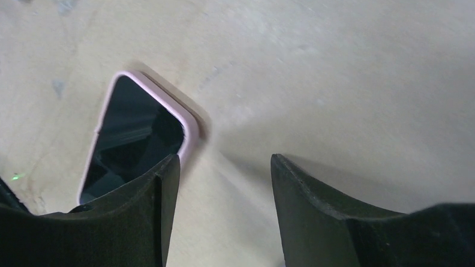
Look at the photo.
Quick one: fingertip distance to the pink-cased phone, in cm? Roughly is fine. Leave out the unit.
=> 7
